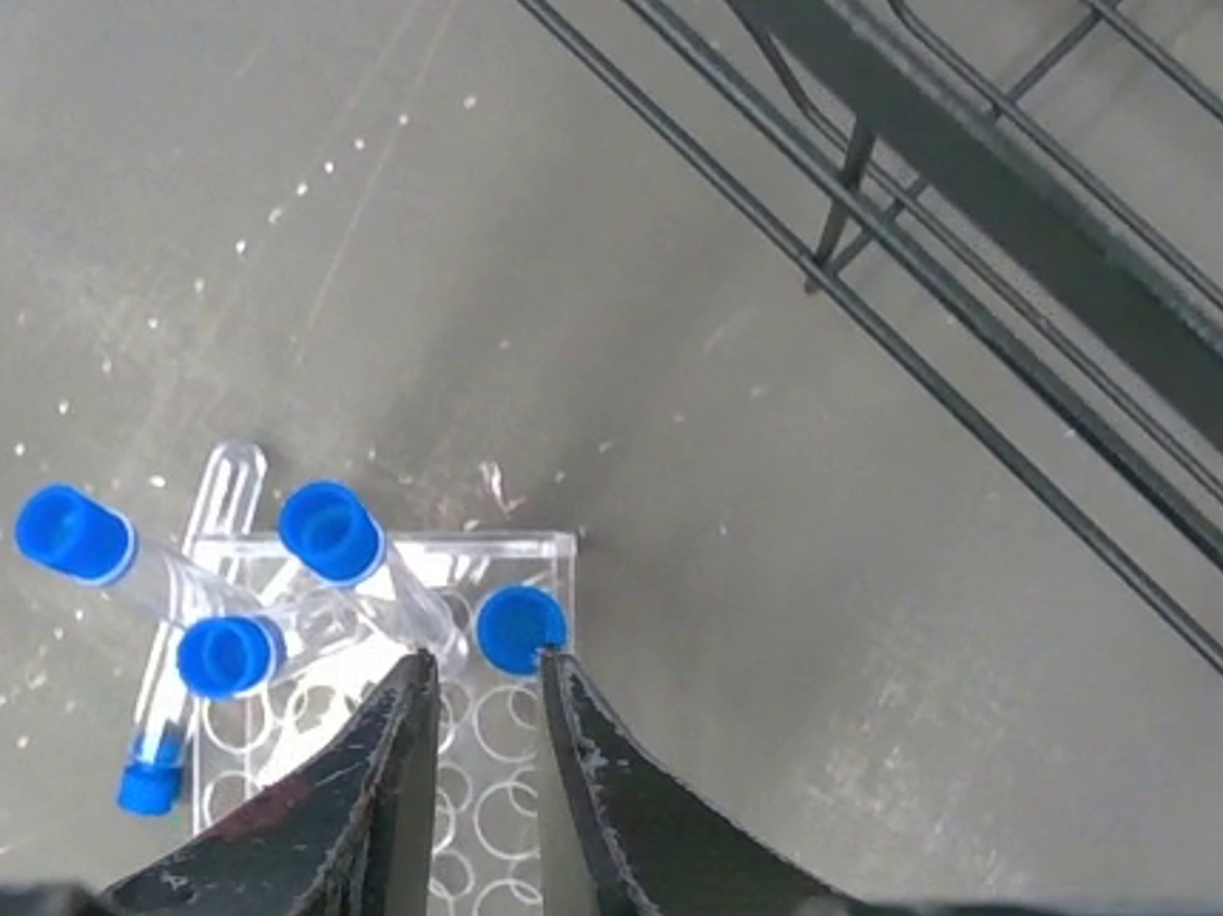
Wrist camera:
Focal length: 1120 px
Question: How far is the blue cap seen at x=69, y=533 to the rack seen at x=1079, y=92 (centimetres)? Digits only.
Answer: 21.6

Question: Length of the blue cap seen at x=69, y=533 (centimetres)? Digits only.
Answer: 1.8

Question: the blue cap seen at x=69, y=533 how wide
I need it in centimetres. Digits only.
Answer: 1.2

